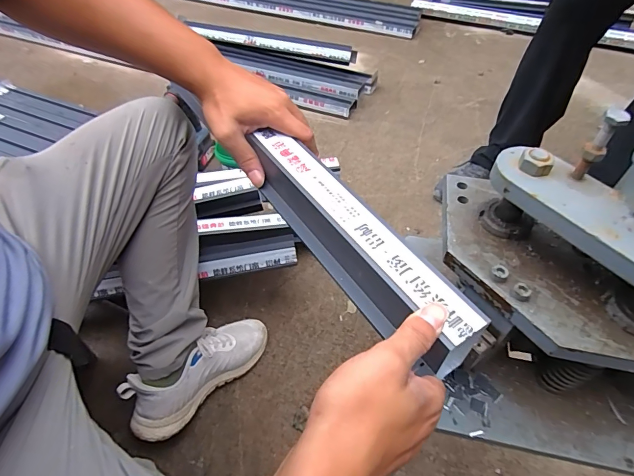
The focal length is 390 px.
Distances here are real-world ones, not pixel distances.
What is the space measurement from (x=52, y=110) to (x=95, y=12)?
1.16 m

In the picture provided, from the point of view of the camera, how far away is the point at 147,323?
0.62 m

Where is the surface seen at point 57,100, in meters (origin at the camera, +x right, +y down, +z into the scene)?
(-0.896, -0.473, 1.341)

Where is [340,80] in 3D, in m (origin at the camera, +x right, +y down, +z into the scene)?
(0.089, -0.602, 1.487)

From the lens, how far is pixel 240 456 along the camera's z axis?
65.0cm

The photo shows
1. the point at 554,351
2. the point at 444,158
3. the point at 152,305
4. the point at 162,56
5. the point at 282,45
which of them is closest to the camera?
the point at 554,351

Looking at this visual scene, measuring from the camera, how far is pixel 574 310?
284mm

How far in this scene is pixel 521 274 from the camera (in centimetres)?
30.4

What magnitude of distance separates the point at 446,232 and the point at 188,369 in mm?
498

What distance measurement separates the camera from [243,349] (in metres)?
0.73

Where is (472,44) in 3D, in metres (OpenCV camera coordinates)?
(0.739, -0.919, 1.845)

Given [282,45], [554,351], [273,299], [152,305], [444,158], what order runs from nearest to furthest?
[554,351] → [152,305] → [273,299] → [444,158] → [282,45]

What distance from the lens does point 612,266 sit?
0.25 metres

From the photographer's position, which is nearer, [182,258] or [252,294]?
[182,258]

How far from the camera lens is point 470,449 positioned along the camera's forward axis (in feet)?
2.15

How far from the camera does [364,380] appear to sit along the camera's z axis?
229 mm

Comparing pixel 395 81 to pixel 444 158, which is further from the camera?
pixel 395 81

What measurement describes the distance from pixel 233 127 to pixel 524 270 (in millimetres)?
310

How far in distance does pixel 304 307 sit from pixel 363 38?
1595mm

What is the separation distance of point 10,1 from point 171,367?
50.4 cm

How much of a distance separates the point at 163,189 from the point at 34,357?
336mm

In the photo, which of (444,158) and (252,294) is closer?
(252,294)

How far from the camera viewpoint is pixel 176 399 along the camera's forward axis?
626 mm
